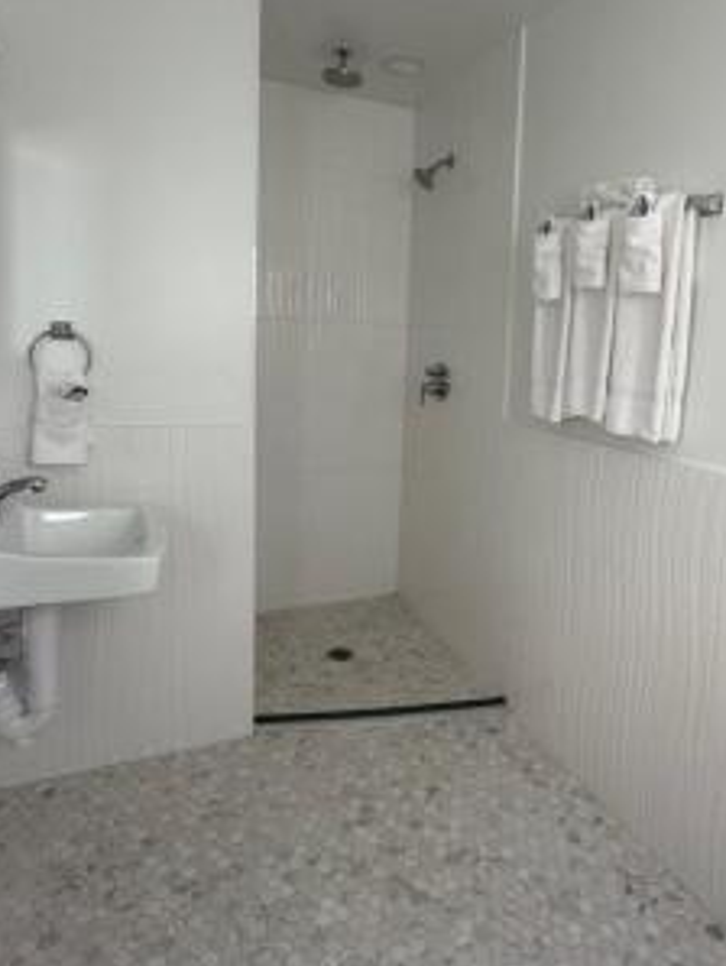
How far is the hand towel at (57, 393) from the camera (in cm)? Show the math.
Opposite edges: (61, 337), (60, 467)
Real size ≈ 36.1 cm
Size in pixels = √((61 - 60)² + (467 - 337)²) = 130 px
Focal length ≈ 690 px
Distance from the camera = focal length × real size / size in pixels = 690 × 36.1 / 130 = 191.6 cm
